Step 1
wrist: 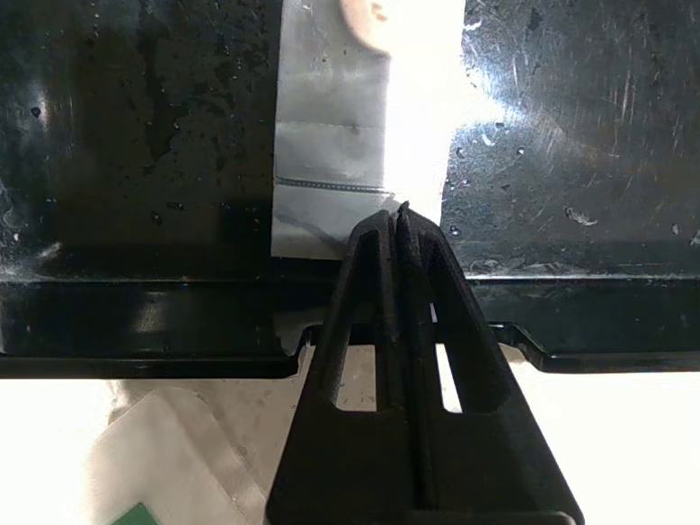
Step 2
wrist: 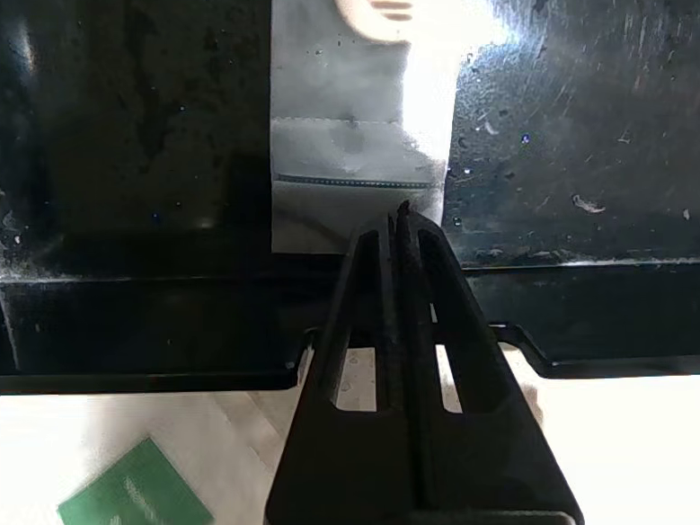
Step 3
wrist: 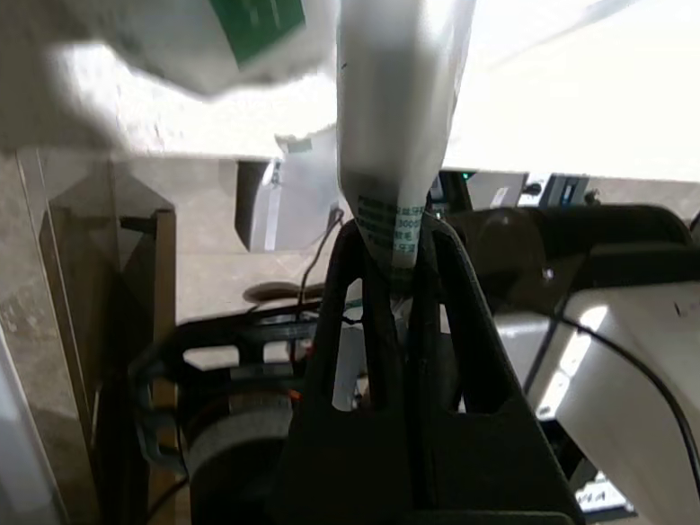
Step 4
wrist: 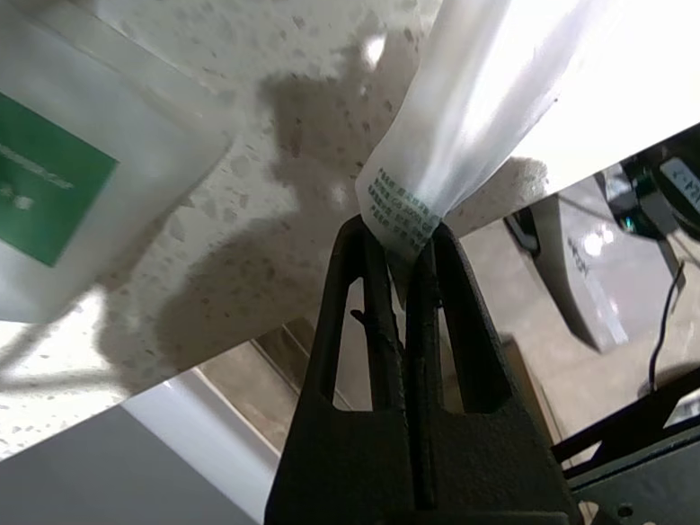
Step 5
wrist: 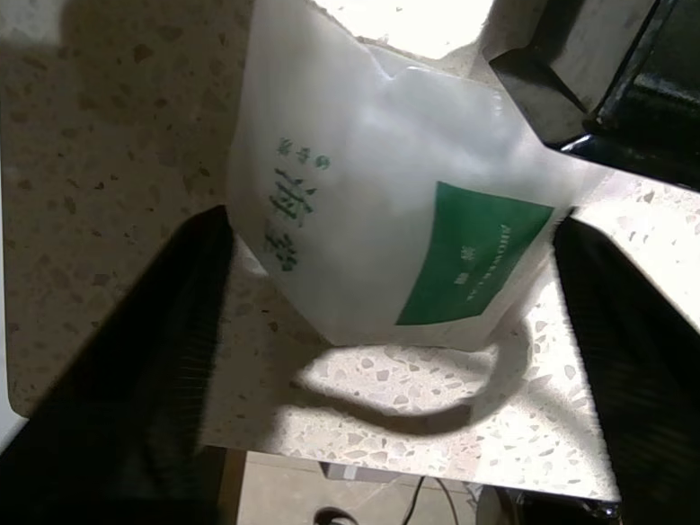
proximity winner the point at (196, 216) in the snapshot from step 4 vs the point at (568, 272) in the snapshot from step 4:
the point at (196, 216) in the snapshot from step 4
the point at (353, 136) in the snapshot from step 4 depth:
14.8 cm
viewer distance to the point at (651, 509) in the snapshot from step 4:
25.2 cm
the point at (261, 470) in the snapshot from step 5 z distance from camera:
141.7 cm
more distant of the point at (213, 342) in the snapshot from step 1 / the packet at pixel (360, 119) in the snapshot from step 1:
the packet at pixel (360, 119) in the snapshot from step 1
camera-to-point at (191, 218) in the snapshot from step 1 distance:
14.1 cm
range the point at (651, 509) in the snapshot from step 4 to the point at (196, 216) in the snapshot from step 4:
22.9 cm
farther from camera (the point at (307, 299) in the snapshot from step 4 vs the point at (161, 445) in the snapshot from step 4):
the point at (161, 445) in the snapshot from step 4
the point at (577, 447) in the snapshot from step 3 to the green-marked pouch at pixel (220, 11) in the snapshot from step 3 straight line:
47.8 cm
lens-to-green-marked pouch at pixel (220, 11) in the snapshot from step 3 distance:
16.5 cm
